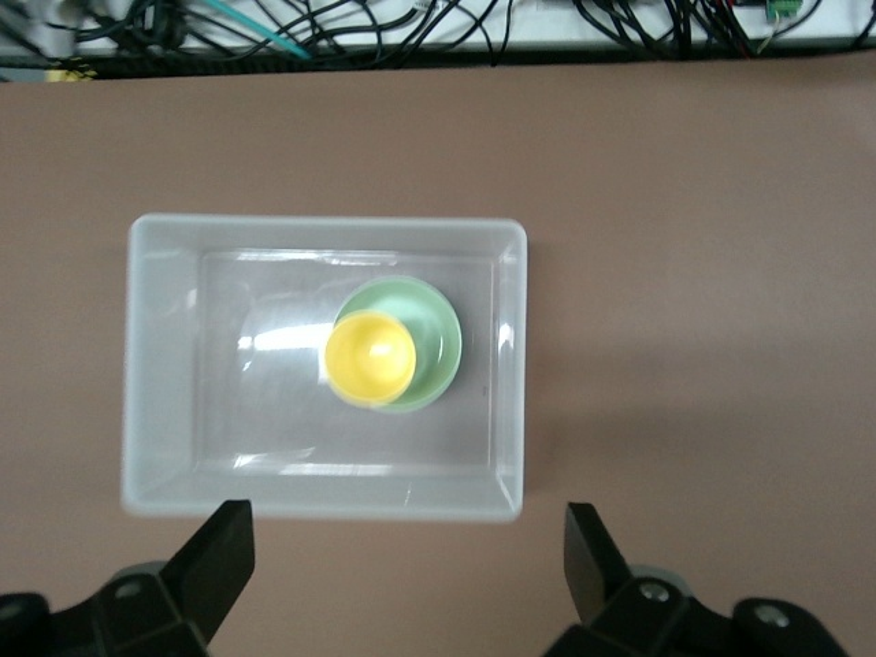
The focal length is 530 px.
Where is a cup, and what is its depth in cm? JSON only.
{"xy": [371, 356], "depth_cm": 43.4}
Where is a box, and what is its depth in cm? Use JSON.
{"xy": [509, 356], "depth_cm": 45.9}
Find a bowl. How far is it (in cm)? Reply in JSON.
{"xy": [440, 342], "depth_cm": 49.3}
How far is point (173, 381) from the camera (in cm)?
48.4
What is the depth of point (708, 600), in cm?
52.5
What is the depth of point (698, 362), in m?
0.53
